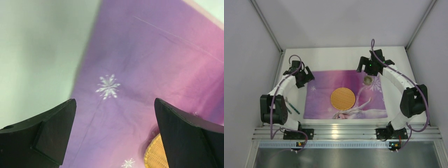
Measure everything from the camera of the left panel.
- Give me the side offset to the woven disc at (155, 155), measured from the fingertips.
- Right by 10.1 cm
